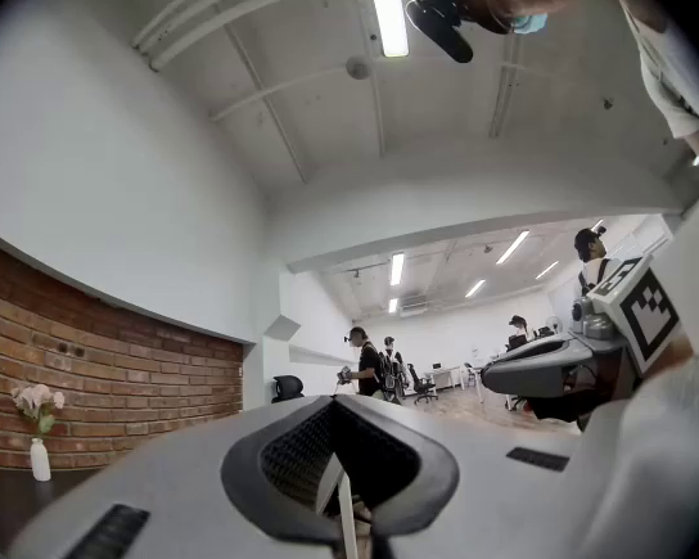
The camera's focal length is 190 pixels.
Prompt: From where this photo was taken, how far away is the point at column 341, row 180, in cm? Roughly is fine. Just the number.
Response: 210

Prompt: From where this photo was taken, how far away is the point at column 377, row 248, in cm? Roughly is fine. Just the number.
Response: 183

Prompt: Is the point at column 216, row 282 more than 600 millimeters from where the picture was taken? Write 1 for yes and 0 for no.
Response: 1

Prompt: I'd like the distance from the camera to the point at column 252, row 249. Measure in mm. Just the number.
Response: 1608

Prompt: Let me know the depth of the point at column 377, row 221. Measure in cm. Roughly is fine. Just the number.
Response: 180

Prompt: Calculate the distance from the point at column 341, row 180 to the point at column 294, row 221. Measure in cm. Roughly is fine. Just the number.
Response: 72

